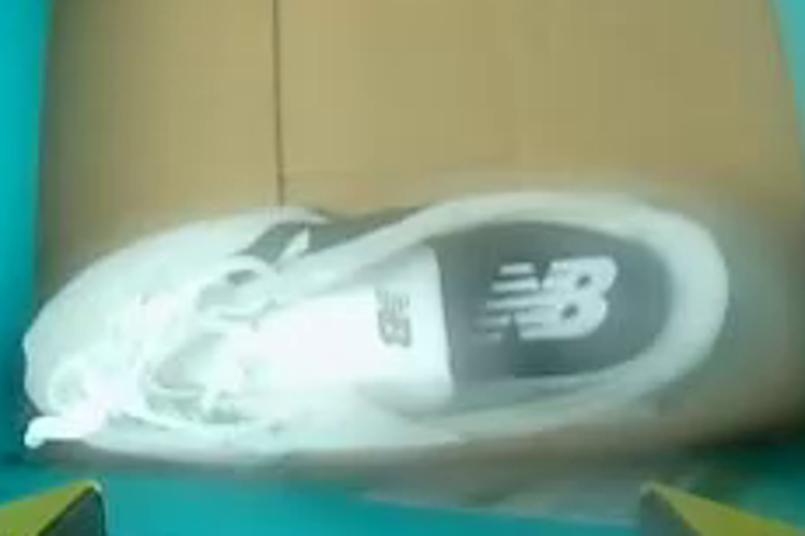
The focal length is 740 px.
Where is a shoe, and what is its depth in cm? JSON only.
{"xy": [267, 334], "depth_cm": 25.1}
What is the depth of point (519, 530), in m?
0.20
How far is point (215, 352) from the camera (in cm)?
25.0
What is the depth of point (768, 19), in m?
0.32
